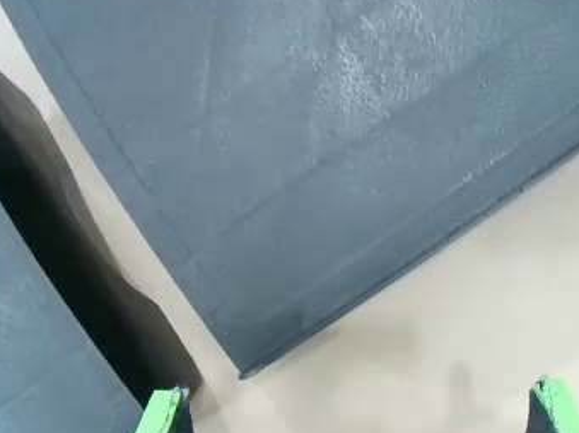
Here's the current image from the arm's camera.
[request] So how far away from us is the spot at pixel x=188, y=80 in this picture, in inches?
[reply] About 7.7 in from the camera.
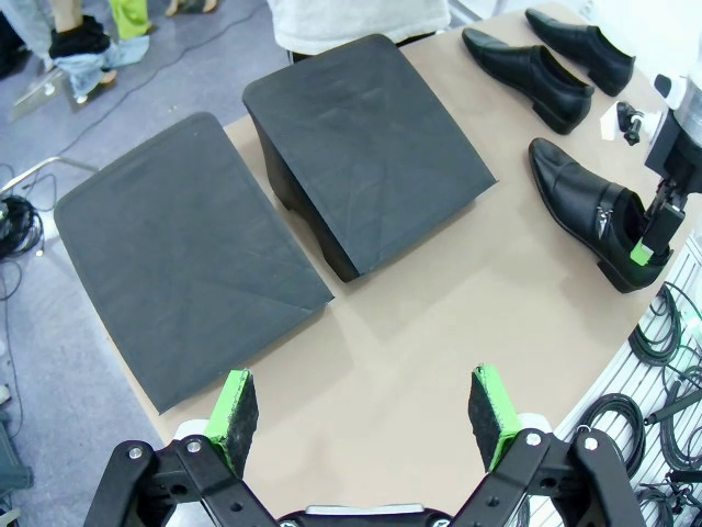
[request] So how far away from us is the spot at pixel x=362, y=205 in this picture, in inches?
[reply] About 16.5 in from the camera.
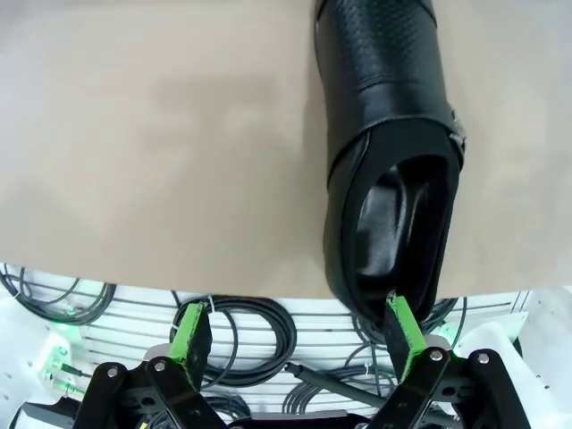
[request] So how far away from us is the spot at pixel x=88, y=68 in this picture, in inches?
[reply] About 7.1 in from the camera.
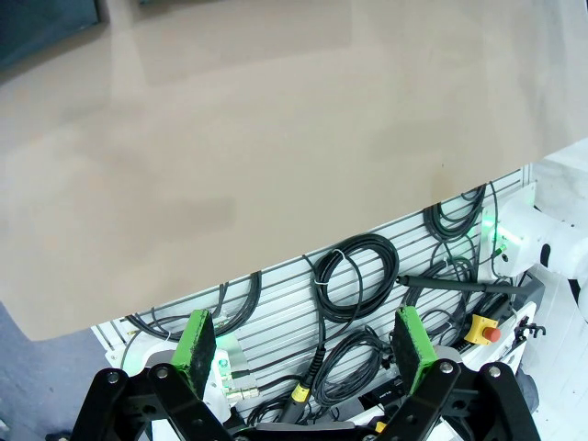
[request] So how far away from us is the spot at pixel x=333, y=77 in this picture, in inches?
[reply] About 12.8 in from the camera.
